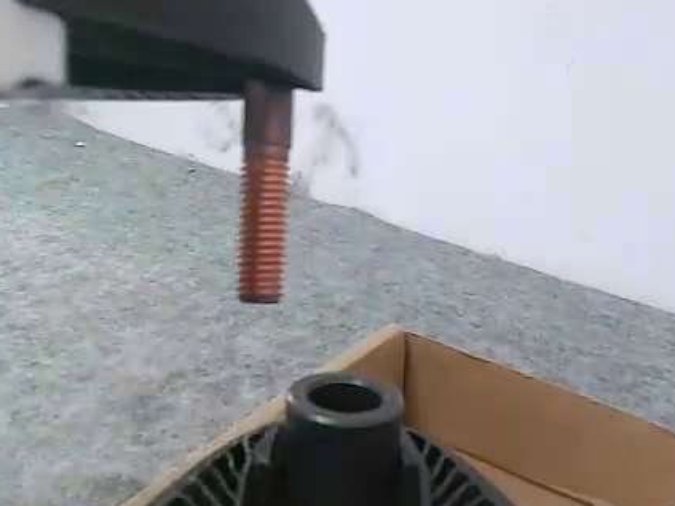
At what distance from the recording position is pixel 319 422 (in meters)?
0.108

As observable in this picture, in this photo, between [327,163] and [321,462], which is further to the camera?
[327,163]

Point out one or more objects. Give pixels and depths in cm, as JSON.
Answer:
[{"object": "sleeve", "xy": [335, 487], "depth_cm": 11.0}]

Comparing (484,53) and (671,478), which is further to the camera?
(484,53)

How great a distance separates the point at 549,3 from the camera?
14.85 inches

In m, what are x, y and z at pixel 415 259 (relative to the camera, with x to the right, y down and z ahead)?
(0.045, 0.004, 0.411)

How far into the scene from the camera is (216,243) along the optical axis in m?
0.406

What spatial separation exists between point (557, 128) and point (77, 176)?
0.305 meters

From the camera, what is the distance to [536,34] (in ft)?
1.263

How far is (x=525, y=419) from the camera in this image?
23.5cm

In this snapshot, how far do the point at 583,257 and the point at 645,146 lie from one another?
6.8 centimetres

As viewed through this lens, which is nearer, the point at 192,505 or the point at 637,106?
the point at 192,505

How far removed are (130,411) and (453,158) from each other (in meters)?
0.247

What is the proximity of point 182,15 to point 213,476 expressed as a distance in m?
0.065

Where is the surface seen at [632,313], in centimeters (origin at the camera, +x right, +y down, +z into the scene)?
(15.5, 3.2, 37.6)

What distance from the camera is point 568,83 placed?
38.4cm

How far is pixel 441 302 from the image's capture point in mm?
365

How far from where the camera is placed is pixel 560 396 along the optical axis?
230mm
